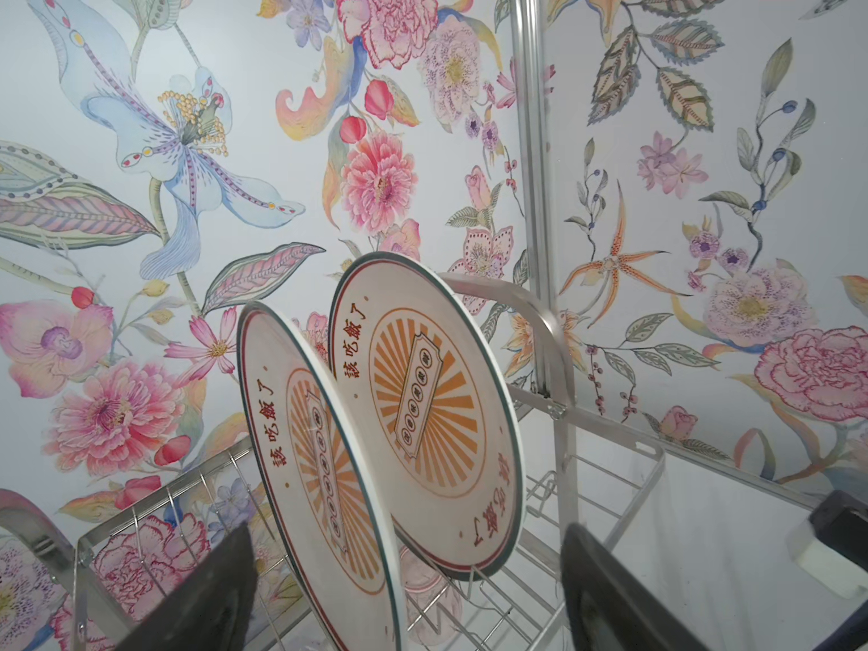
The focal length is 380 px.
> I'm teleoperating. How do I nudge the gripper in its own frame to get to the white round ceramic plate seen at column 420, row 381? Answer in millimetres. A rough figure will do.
Right 10 millimeters, then down 55 millimeters, then forward 152 millimeters
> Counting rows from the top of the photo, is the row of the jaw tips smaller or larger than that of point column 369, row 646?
Smaller
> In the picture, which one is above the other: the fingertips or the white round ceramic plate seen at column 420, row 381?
The white round ceramic plate seen at column 420, row 381
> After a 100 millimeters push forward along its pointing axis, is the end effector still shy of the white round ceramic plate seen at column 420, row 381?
Yes
